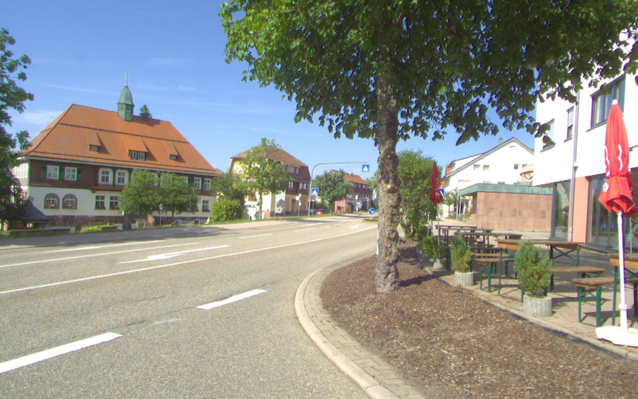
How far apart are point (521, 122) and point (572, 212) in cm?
1018

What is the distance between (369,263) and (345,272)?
1.13 metres

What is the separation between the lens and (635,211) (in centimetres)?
391

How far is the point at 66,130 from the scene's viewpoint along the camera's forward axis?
57.3 meters

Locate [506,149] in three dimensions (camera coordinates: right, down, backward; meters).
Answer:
(29.55, -7.59, -64.44)

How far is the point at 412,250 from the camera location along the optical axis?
13.1m

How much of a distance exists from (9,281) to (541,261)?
30.1 feet

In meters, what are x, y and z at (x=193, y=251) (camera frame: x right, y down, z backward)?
(-3.97, 1.58, -12.76)

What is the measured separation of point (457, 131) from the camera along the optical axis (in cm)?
767

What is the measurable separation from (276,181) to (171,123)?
1840 inches

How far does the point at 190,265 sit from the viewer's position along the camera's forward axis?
10.1 meters

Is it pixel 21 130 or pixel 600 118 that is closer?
pixel 600 118

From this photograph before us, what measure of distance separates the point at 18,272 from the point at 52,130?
188 ft

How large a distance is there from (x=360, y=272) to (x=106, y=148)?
199ft

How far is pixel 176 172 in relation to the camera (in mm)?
65506

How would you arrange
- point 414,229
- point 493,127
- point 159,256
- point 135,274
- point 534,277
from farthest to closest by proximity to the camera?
1. point 414,229
2. point 159,256
3. point 135,274
4. point 493,127
5. point 534,277

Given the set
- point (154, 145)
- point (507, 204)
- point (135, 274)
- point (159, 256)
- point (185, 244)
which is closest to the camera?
point (135, 274)

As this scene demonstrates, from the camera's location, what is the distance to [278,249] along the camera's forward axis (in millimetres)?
14219

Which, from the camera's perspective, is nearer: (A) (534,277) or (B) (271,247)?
(A) (534,277)

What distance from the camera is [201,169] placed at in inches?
2704

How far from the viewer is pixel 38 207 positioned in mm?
52587

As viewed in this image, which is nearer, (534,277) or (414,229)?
(534,277)

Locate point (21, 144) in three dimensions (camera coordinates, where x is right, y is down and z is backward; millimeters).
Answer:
(-12156, -2154, -16505)
